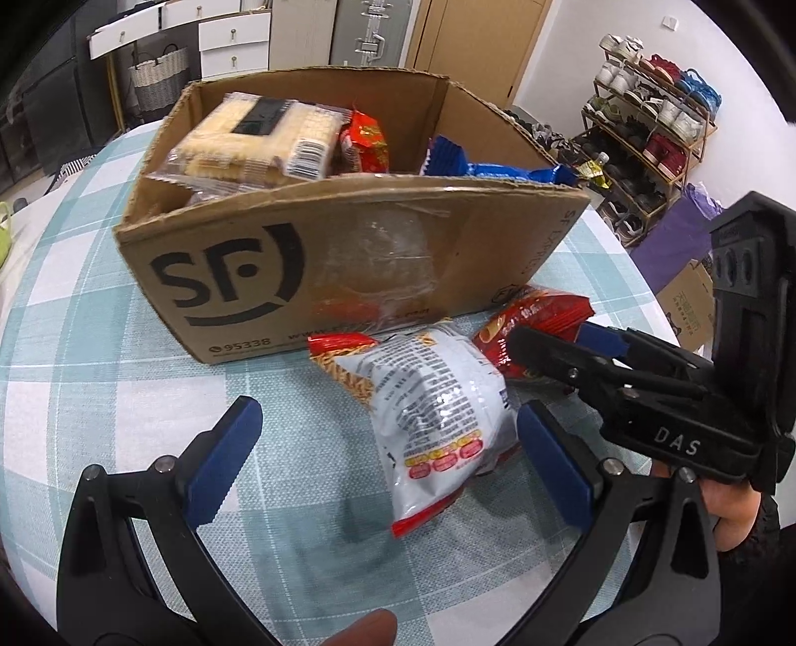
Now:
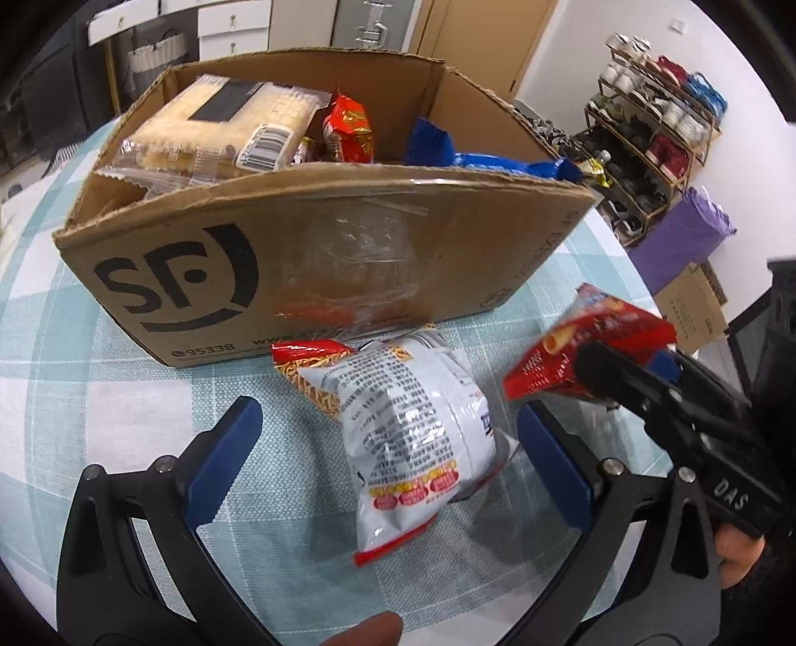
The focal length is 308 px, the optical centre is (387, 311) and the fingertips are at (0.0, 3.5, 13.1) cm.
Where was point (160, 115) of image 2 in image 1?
[202, 127]
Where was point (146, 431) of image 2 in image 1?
[178, 426]
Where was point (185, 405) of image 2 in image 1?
[220, 399]
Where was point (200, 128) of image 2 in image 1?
[245, 141]
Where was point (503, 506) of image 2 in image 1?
[522, 483]
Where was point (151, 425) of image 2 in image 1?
[185, 420]
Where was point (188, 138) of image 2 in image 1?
[236, 149]
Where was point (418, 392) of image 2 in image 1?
[444, 370]
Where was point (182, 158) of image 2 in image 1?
[230, 166]
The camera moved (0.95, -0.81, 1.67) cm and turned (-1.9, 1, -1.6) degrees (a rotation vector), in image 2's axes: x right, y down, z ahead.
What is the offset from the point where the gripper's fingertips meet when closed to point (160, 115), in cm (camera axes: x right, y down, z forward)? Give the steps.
In image 1: (202, 127)
Lens distortion: too large to triangulate
Depth by eye ~ 12.4 cm
Right of the camera ~ -14.5 cm
Down from the camera ~ -12.6 cm
Offset = (right, down, depth) - fingertips = (-14.5, -12.6, 12.4) - (0.0, 3.5, 13.1) = (-14.5, -16.1, -0.7) cm
If I closed now, would that point be between the fingertips? no
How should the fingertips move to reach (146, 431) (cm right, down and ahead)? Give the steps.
In image 1: (178, 426)
Lens distortion: too large to triangulate
Depth by eye ~ 11.7 cm
Right of the camera ~ -13.0 cm
Down from the camera ~ 6.5 cm
Offset = (right, down, depth) - fingertips = (-13.0, 6.5, 11.7) - (0.0, 3.5, 13.1) = (-13.0, 3.0, -1.4) cm
If I closed now, would that point be between the fingertips? no
